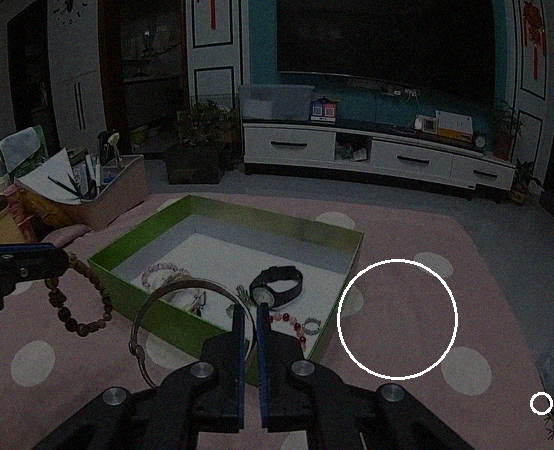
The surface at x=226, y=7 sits 165 cm from the camera.
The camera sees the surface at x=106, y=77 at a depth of 205 cm.
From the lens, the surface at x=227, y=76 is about 193 cm away.
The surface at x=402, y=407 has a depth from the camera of 6 cm.
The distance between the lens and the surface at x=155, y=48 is 332 cm.
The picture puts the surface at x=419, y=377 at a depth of 24 cm.
